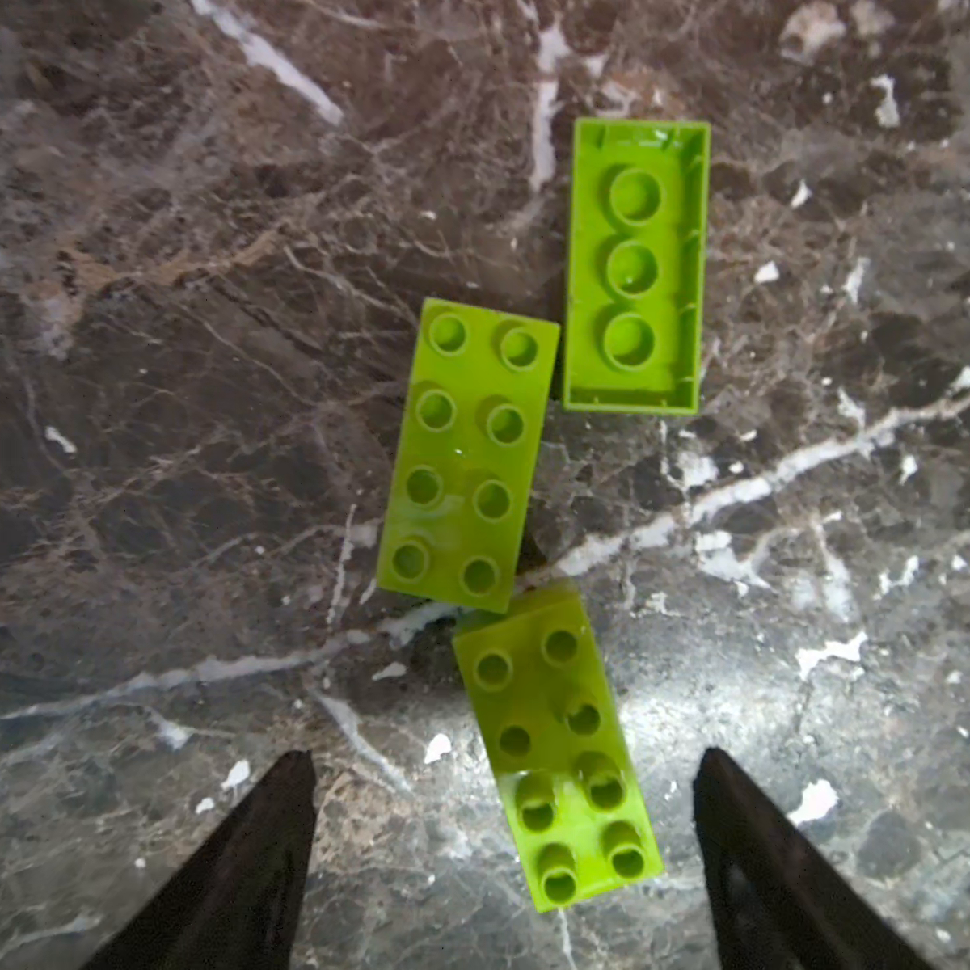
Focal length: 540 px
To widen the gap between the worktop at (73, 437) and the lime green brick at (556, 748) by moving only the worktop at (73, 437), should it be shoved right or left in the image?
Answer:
left
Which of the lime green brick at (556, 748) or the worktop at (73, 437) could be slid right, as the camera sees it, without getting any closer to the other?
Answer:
the lime green brick
